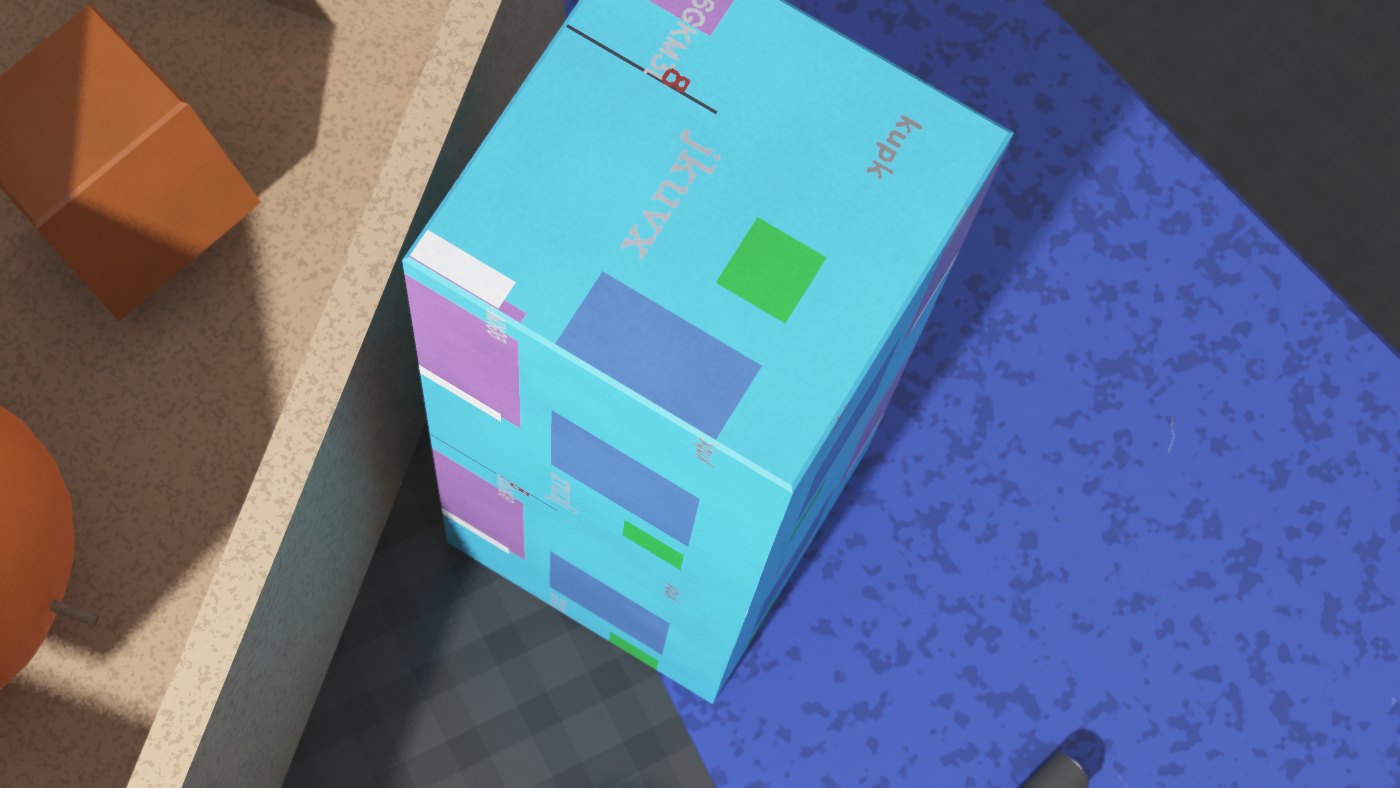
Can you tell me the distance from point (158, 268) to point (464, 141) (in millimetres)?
101

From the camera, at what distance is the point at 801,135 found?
421 mm

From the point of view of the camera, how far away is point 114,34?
58.0 centimetres

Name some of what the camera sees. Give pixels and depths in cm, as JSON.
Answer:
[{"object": "block", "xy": [112, 162], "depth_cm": 56.3}]

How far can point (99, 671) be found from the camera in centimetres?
59.0

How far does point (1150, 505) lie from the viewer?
61.8cm

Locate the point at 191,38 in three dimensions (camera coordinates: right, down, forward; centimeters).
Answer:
(-12.4, -8.7, 63.4)

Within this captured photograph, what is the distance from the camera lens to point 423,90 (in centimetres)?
50.8

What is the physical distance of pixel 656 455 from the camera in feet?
1.414

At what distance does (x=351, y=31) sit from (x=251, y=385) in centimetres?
9.3

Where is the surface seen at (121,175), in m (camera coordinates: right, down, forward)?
(-0.126, -0.048, 0.566)

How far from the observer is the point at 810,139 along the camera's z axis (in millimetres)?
421

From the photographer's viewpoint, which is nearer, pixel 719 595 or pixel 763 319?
pixel 763 319

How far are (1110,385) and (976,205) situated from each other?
19.1cm

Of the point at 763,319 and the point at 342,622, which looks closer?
the point at 763,319

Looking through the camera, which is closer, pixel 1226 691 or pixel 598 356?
pixel 598 356

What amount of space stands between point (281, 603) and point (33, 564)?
69 millimetres

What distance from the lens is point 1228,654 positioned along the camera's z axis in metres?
0.609
